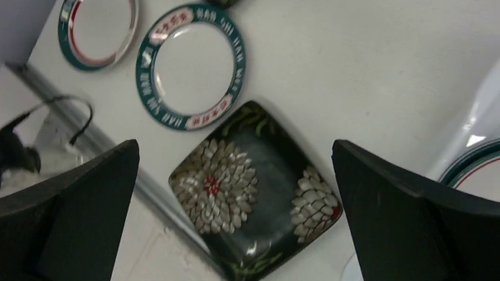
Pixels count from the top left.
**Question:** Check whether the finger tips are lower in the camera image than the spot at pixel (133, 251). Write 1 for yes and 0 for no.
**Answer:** 0

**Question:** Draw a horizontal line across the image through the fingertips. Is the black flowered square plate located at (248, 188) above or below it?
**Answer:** below

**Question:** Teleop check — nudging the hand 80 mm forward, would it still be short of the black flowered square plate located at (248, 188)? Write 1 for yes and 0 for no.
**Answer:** 1

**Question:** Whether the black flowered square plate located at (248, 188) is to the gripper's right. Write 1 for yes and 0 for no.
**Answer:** 1

